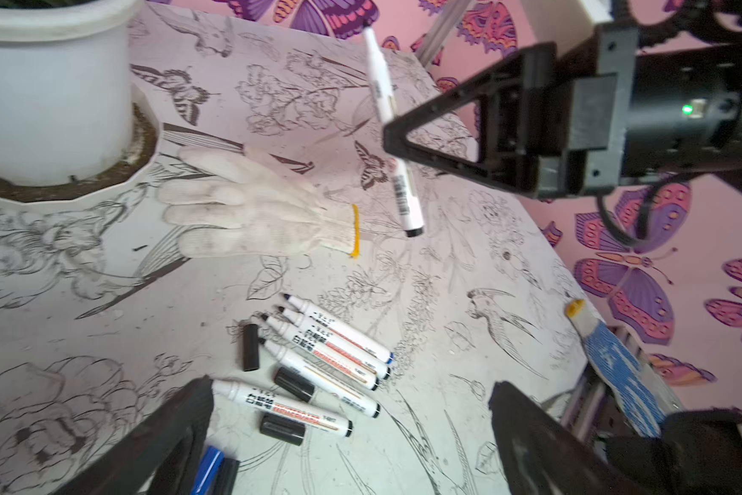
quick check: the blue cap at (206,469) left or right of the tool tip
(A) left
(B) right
(A)
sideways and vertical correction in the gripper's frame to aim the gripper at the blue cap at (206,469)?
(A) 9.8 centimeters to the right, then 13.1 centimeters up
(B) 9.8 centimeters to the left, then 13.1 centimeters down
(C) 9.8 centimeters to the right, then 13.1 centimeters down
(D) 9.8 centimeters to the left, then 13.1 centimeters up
(B)
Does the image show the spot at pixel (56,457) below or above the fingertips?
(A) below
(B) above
(A)
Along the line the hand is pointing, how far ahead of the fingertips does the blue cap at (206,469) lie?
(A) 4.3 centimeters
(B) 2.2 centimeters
(A)
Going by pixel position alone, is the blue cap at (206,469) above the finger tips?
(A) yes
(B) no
(B)
